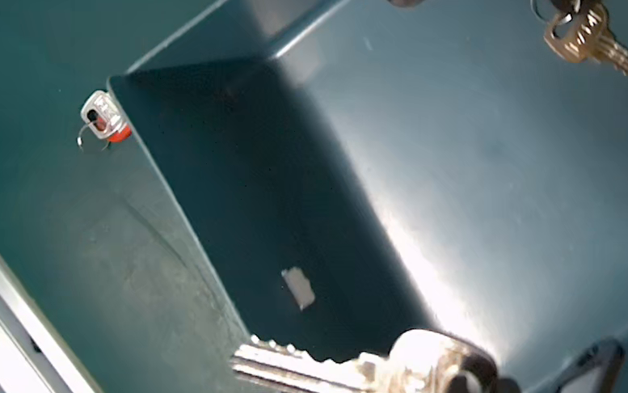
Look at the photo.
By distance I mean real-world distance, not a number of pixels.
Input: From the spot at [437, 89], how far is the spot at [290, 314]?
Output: The distance is about 10.0 cm.
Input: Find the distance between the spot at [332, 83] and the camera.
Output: Close to 24.2 cm.
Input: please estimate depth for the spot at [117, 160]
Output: Around 36.0 cm.
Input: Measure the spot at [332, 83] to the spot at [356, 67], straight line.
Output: About 1.3 cm.
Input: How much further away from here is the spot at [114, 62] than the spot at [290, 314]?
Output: It's 14.4 cm deeper.
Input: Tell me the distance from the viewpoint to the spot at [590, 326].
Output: Roughly 20.9 cm from the viewpoint.
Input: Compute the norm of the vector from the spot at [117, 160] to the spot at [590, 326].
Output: roughly 27.7 cm
